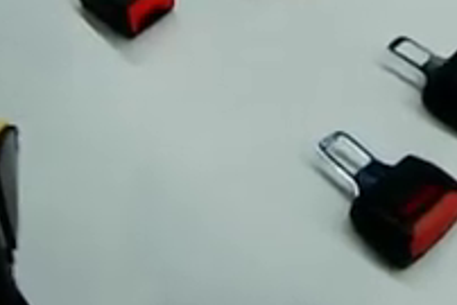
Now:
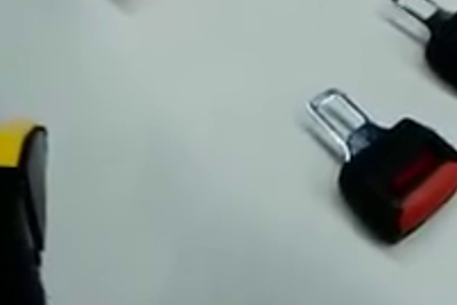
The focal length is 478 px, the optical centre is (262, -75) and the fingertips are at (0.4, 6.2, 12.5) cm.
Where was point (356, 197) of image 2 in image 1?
[367, 227]
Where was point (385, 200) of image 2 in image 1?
[397, 227]
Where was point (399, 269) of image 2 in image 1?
[408, 292]
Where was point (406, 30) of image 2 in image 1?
[403, 76]
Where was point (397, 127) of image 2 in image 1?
[401, 163]
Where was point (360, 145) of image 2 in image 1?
[368, 181]
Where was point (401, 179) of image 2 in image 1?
[408, 209]
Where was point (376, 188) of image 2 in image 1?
[387, 218]
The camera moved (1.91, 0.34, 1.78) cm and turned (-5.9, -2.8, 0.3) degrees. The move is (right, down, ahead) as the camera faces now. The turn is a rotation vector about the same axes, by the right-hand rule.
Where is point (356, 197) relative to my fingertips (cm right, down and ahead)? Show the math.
Same point in image 1: (367, 227)
Lens distortion: too large to triangulate
Depth: about 19.1 cm
Right of the camera: about 4.3 cm
Down from the camera: about 12.5 cm
From the fingertips = (right, down, depth) - fingertips = (4.3, 12.5, 19.1) - (0.4, 6.2, 12.5) = (3.9, 6.3, 6.6) cm
Between the fingers? no
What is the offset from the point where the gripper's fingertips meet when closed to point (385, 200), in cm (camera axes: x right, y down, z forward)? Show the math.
Same point in image 1: (397, 227)
Lens distortion: too large to triangulate
Depth: about 17.7 cm
Right of the camera: about 5.3 cm
Down from the camera: about 11.9 cm
From the fingertips = (right, down, depth) - fingertips = (5.3, 11.9, 17.7) - (0.4, 6.2, 12.5) = (4.9, 5.7, 5.2) cm
Between the fingers? no
